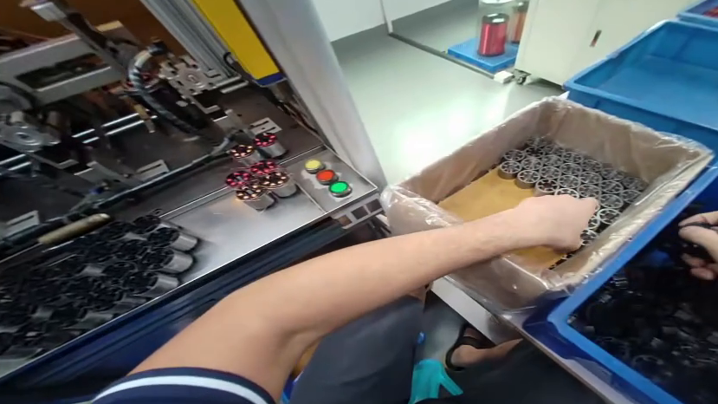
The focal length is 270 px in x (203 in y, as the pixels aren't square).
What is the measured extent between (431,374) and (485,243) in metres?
0.791

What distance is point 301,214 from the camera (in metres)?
0.458

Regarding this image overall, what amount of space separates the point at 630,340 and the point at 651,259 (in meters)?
0.215

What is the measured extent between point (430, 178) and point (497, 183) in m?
0.157

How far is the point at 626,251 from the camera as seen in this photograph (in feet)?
0.724

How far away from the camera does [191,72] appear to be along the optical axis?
0.402 metres

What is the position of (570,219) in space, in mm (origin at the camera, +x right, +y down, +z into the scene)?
(215, 19, 238)

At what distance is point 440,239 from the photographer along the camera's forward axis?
0.221 meters

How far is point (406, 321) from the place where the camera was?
1.208 ft

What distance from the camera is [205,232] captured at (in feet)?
1.552

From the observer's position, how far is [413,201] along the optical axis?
331 millimetres

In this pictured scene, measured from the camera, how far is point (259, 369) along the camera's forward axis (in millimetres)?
163

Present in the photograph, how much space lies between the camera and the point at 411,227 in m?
0.330

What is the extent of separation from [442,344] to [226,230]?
96.4 cm

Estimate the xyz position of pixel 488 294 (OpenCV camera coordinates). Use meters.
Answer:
(0.165, 0.156, 0.305)

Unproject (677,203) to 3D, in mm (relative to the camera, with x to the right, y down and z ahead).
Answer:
(372, -6, 246)
